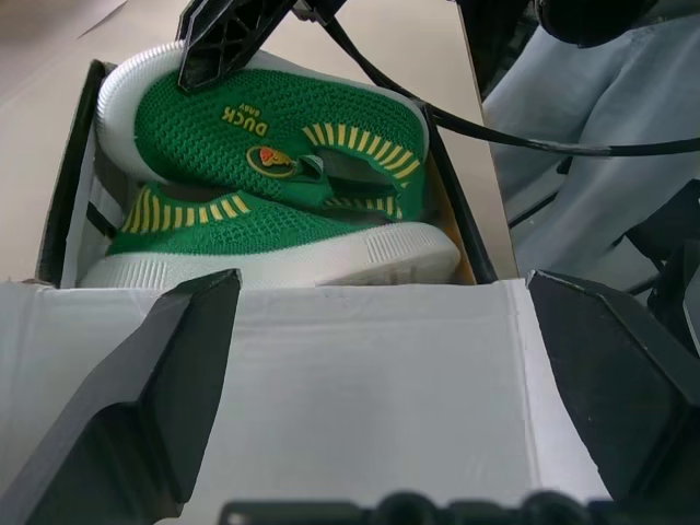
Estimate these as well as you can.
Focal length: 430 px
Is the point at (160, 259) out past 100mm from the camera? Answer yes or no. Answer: Yes
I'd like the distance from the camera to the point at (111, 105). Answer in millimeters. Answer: 185mm
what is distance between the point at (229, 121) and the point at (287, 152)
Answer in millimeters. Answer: 30mm
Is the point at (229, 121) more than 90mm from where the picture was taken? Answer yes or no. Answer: Yes
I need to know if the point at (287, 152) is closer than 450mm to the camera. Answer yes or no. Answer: Yes
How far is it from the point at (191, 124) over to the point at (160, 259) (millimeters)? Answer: 67mm
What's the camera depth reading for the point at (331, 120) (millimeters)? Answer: 211mm
